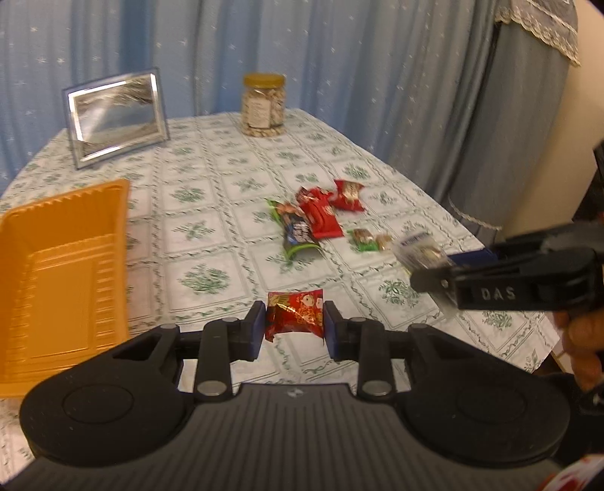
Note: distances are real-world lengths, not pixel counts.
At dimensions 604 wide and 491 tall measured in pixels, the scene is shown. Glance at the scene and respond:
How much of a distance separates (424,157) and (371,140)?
1.375 feet

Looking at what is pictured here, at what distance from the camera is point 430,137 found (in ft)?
3.889

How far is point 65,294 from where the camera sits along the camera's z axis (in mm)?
239

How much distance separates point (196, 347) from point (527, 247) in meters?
0.239

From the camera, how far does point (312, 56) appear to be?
820mm

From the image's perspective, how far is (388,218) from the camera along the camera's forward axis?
0.413 m

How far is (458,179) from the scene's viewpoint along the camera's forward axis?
1.233 m

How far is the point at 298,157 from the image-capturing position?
1.762 feet

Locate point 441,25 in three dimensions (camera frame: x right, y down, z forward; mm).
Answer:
(652, -948, 849)

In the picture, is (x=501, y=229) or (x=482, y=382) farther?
(x=501, y=229)

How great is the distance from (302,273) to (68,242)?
0.321 meters

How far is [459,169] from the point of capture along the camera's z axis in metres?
1.222

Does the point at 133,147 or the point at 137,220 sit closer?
the point at 137,220

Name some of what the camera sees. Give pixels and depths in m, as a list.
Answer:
- small red candy (295, 315): 0.143 m
- orange tray (62, 272): 0.260 m
- table (211, 242): 0.337 m

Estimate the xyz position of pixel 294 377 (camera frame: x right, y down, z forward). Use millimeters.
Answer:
(0, 117, 218)

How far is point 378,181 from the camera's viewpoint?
1.649 feet

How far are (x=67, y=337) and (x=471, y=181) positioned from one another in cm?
147.6

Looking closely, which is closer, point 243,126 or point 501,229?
point 243,126
